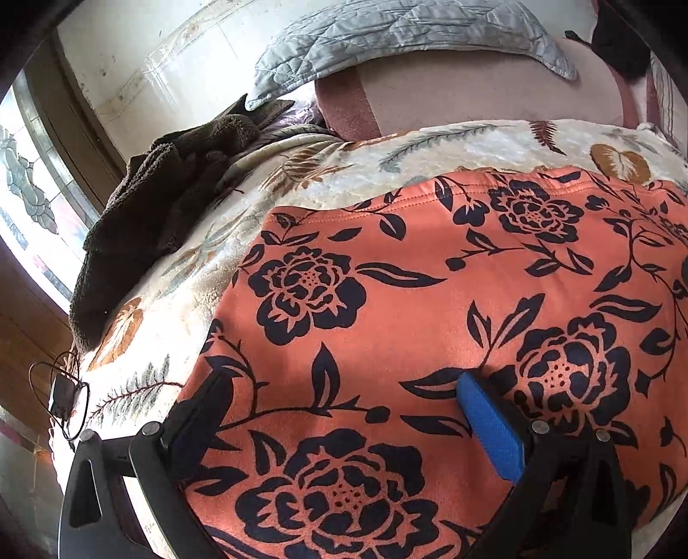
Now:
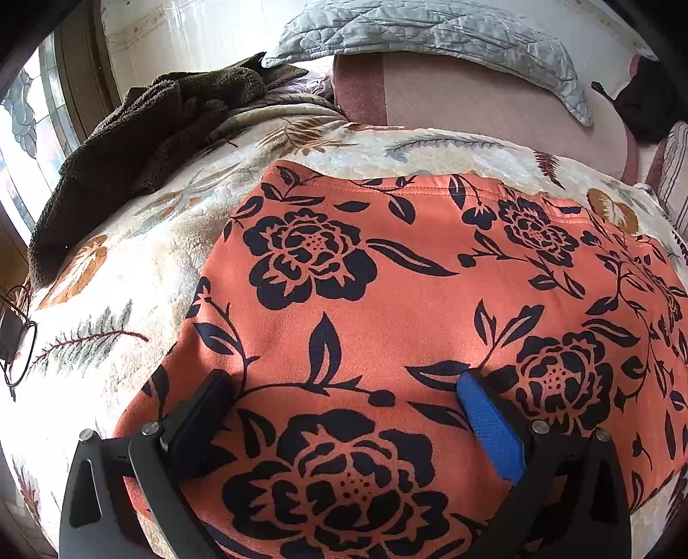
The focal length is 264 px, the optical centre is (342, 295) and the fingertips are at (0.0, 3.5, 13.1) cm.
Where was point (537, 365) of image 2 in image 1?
[537, 362]
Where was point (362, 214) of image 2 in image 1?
[354, 240]
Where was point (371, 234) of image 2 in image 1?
[360, 259]
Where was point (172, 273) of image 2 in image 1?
[197, 327]
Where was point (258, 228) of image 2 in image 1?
[261, 272]
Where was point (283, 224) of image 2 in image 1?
[282, 265]
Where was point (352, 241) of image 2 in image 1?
[343, 270]
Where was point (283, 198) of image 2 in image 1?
[281, 242]
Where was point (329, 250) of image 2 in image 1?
[322, 284]
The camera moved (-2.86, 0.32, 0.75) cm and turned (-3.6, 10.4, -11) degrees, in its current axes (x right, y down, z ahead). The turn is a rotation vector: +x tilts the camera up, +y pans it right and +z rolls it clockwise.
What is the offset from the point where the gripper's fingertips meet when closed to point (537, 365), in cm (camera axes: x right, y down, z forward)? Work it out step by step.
Match in image 1: (537, 362)
Lens distortion: too large to triangulate
Estimated depth: about 9.2 cm
Right of the camera: about 8.7 cm
Down from the camera: about 3.1 cm
From the fingertips = (right, down, depth) - fingertips = (8.7, 3.1, 9.2) - (0.0, 3.5, 13.1) = (8.7, -0.4, -3.9) cm
Would closing now pinch that exact spot? no
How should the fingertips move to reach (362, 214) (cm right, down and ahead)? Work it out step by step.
Match in image 1: (354, 240)
Lens distortion: small
With the camera's turn undone = (354, 240) rotated by (3.6, -10.4, 11) degrees = (318, 221)
Shift in x = 318 - 362 = -44 px
Pixels from centre = 318 - 342 = -24 px
Depth = (focal length * move right - pixels from centre * move ahead) / shift = (264 * (-2.86) - (-24) * 0.75) / (-44) = (-755.04 - (-18)) / (-44) = -737.04 / (-44) = 16.8 cm
Right of the camera: about 1.3 cm
Down from the camera: about -5.4 cm
From the fingertips = (right, down, depth) - fingertips = (1.3, -5.4, 16.8) - (0.0, 3.5, 13.1) = (1.3, -8.9, 3.7) cm
Would closing now pinch that exact spot? no
